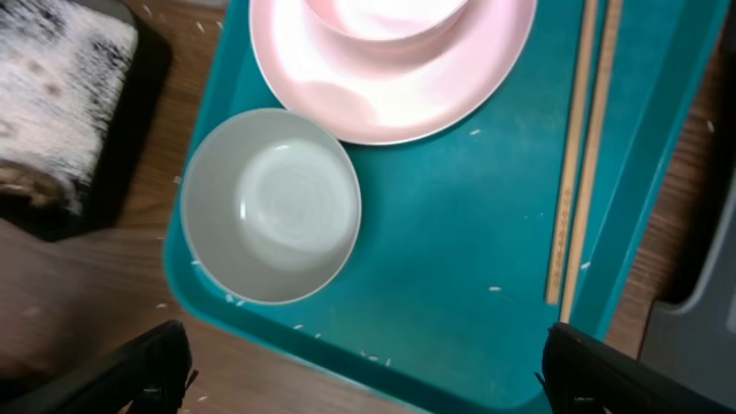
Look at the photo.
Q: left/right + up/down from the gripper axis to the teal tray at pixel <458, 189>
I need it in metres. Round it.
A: 0.06m right, then 0.02m down.
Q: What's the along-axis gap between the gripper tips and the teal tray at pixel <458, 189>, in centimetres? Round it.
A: 16cm.
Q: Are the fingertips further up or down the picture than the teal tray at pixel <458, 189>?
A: Down.
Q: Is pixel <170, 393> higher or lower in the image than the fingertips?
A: Lower.
